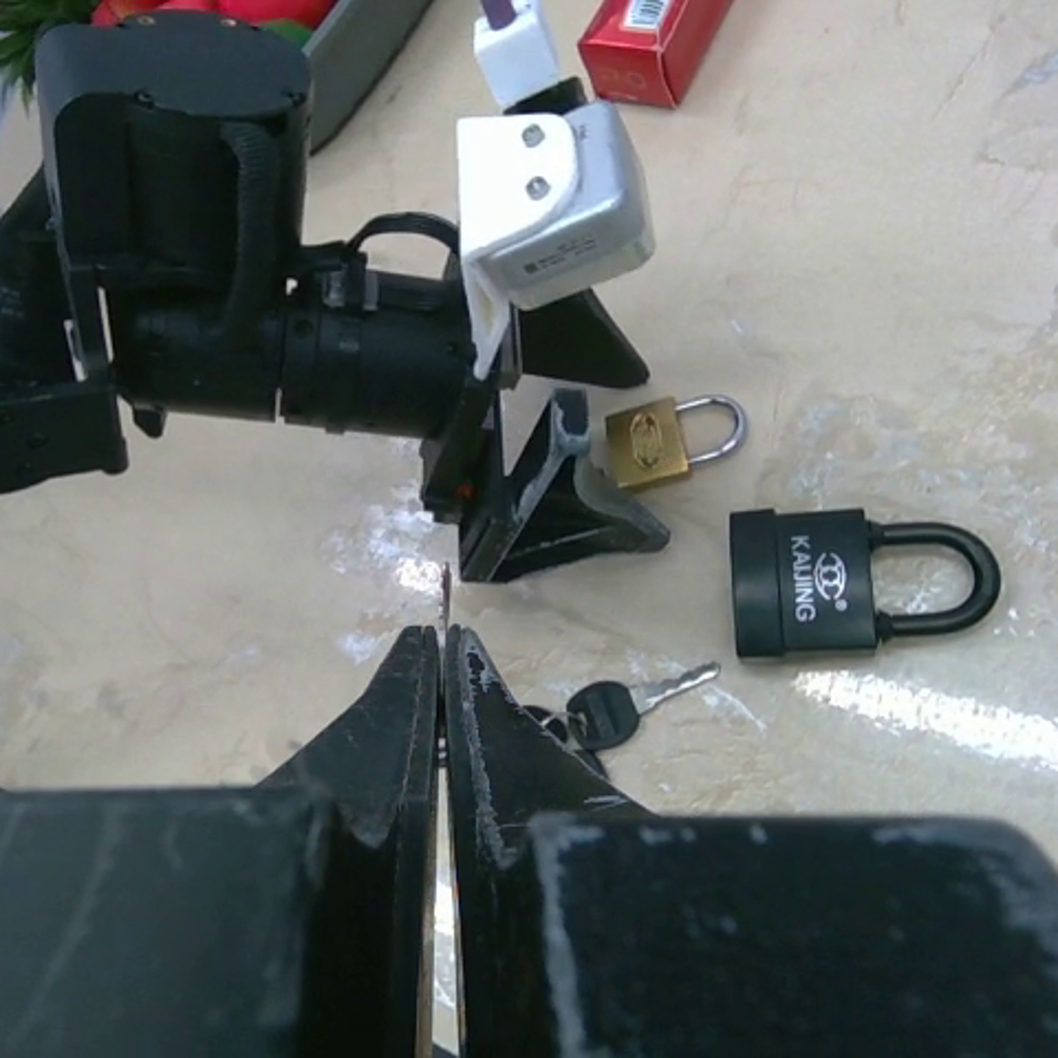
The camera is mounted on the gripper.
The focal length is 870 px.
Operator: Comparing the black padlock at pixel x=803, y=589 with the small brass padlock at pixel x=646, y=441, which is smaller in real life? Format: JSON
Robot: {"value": "small brass padlock"}
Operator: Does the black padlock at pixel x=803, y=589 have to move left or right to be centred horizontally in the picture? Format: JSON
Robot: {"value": "left"}
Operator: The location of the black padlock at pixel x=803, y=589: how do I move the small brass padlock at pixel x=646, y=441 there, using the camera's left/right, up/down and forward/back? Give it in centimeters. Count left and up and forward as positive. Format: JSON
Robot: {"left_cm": -4.2, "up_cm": -6.0, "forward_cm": -6.4}
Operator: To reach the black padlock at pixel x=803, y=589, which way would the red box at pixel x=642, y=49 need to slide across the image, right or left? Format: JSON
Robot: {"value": "right"}
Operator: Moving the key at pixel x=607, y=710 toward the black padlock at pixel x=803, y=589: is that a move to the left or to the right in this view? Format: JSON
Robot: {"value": "right"}
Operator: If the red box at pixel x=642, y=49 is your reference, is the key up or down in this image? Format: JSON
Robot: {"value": "down"}
